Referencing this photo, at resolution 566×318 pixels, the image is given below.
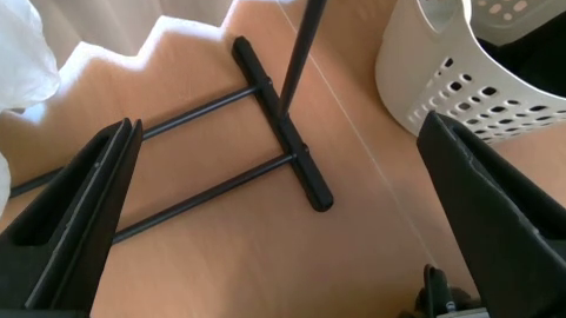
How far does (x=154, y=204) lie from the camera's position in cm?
74.3

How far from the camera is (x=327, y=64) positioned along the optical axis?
2.874ft

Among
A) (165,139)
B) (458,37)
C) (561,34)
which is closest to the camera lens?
(458,37)

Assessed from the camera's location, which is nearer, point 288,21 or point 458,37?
point 458,37

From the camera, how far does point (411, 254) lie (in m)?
0.771

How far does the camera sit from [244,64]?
833 millimetres

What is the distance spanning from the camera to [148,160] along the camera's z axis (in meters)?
0.766

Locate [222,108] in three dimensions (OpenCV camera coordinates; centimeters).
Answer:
(-13.0, -10.9, 82.0)

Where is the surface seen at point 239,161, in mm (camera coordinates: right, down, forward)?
(-91, 5, 788)

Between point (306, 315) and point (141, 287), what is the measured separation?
1.003 feet

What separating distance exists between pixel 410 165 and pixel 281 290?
0.366 meters

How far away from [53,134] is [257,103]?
43.3 centimetres

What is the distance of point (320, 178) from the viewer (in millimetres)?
768

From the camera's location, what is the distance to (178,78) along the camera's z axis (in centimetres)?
83.0

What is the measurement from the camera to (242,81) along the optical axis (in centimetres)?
84.2

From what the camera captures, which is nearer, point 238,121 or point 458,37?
point 458,37

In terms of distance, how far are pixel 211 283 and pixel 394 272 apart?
0.347 m

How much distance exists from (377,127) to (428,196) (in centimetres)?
17.3

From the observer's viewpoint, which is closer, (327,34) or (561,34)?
(561,34)

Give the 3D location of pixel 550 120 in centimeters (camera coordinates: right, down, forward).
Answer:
(39.7, -5.8, 60.6)

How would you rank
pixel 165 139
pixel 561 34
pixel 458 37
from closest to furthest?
pixel 458 37, pixel 561 34, pixel 165 139

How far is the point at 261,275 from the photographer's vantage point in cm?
72.8

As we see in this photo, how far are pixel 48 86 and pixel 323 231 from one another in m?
0.535
